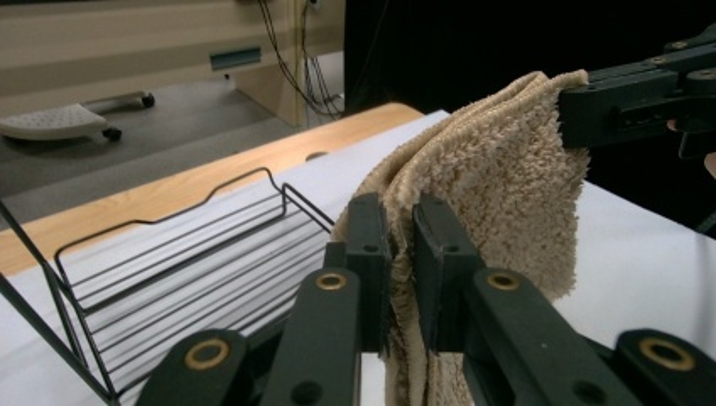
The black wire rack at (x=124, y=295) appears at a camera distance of 31.1 cm.
